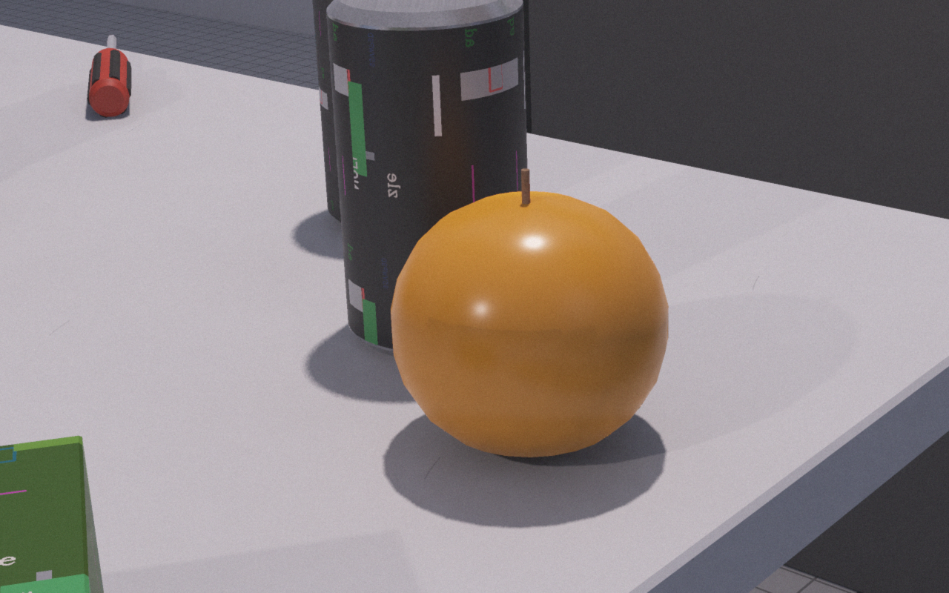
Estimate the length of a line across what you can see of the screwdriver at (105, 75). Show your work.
Physical size ~ 2.3 cm
Opposite edges: (89, 74), (131, 78)
Size in pixels = sqrt((131 - 89)**2 + (78 - 74)**2) = 42 px
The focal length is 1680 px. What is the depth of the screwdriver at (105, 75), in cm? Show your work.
Distance from the camera = focal length * physical size / size in pixels = 1680 * 2.3 / 42 = 92.0 cm
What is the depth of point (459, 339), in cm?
47.6
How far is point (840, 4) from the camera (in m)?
1.78
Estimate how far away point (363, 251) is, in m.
0.57
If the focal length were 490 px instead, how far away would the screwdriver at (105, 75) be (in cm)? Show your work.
Distance from the camera = focal length * physical size / size in pixels = 490 * 2.3 / 42 = 26.8 cm
